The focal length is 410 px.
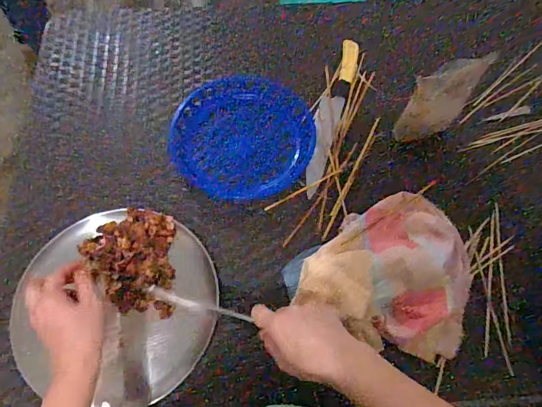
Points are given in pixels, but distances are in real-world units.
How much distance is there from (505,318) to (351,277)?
23.2 centimetres

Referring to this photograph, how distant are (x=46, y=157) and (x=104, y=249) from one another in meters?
0.198

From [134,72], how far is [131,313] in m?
0.430

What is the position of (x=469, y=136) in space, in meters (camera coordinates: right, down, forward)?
(0.321, -0.109, 0.668)

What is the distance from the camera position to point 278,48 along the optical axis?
0.770m

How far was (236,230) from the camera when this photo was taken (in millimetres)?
640

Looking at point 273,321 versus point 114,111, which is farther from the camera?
point 114,111

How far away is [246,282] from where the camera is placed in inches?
23.24

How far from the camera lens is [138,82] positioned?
73.5 cm

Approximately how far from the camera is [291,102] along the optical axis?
0.707 metres

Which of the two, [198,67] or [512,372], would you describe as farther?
[198,67]

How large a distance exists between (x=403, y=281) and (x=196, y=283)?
0.283m

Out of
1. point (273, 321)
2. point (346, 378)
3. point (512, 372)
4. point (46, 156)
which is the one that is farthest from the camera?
point (46, 156)

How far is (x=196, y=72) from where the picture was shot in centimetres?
74.7

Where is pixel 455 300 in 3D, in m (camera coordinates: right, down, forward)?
(0.248, 0.130, 0.555)

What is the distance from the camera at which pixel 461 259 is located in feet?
1.894

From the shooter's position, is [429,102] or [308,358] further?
[429,102]

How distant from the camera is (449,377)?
0.540 m

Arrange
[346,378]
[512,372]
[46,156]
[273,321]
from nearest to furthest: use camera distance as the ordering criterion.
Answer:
[346,378] < [273,321] < [512,372] < [46,156]

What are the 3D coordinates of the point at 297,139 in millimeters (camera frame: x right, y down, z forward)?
(43, -104, 674)

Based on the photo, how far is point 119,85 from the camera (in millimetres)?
731

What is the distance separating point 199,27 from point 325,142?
1.155 ft

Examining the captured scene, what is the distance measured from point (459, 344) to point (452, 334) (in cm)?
1.5
